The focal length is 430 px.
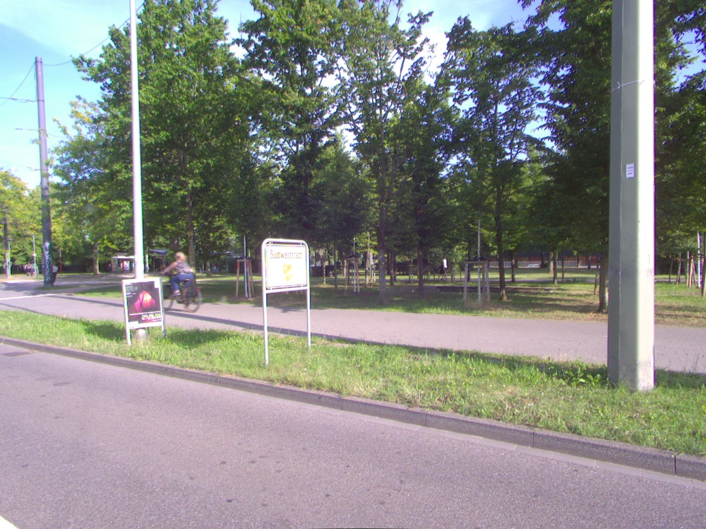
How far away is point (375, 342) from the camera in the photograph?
292 inches

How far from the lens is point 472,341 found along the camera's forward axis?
7.22m

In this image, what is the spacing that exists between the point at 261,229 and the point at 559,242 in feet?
39.1

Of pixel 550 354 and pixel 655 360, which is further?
pixel 550 354

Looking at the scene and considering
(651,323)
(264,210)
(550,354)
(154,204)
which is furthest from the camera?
(154,204)

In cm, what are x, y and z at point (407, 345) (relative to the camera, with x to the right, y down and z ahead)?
(87, 126, 697)

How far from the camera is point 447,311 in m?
10.8

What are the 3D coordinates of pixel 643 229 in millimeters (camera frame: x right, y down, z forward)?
(3056, -352, 4538)

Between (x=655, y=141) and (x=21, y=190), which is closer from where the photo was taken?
(x=655, y=141)

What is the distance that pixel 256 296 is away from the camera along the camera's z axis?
59.3ft

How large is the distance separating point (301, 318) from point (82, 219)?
19.9 metres

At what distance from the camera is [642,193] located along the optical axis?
14.9 feet

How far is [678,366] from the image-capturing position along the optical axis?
5419 mm

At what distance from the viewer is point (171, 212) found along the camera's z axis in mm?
20470

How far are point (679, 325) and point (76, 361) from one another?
1114cm

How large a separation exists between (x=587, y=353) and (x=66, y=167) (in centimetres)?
2459

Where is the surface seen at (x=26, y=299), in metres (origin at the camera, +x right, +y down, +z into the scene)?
(-13.95, 1.43, 18.62)

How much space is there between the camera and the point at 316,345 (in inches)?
274

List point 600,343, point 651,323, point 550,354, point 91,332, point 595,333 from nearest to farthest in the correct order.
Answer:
point 651,323 → point 550,354 → point 600,343 → point 595,333 → point 91,332

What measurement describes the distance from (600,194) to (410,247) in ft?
73.7

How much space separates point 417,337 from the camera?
7712 millimetres

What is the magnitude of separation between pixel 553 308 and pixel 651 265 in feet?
23.9

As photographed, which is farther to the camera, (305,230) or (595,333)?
(305,230)
